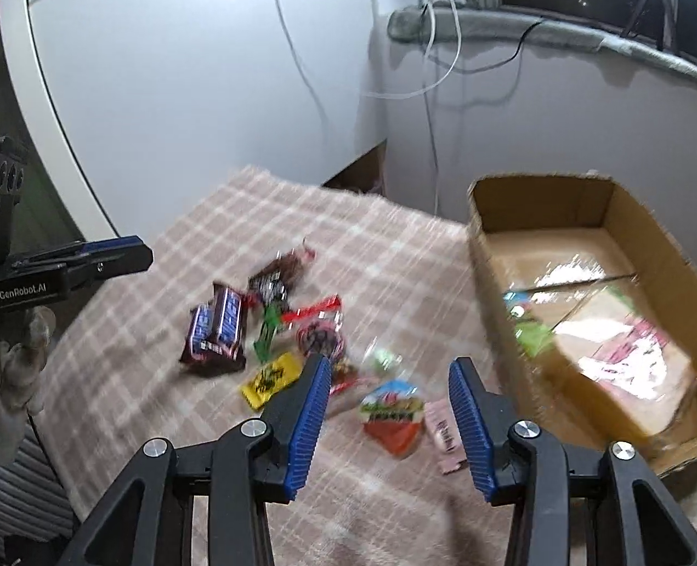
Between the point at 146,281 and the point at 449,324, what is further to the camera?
the point at 146,281

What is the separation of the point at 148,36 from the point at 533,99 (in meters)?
0.629

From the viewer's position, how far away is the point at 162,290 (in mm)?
334

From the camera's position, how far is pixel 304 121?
0.562 meters

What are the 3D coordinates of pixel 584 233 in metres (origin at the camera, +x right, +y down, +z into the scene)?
(0.237, -0.050, 0.278)

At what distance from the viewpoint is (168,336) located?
285 mm

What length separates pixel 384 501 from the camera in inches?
6.66

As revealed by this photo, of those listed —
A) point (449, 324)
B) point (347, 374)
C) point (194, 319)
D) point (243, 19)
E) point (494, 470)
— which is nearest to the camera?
point (494, 470)

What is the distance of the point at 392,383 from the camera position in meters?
0.207

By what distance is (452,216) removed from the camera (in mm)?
800

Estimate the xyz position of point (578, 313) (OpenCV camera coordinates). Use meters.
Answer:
(0.153, 0.021, 0.188)

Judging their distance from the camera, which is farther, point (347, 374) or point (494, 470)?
point (347, 374)

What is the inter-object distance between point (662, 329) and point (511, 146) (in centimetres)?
50.6

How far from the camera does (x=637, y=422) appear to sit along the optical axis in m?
0.125

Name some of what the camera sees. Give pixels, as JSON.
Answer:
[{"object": "cardboard box", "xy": [500, 284]}]

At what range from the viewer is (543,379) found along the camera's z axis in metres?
0.191

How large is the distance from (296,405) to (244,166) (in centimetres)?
49.5

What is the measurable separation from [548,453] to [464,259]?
0.801ft
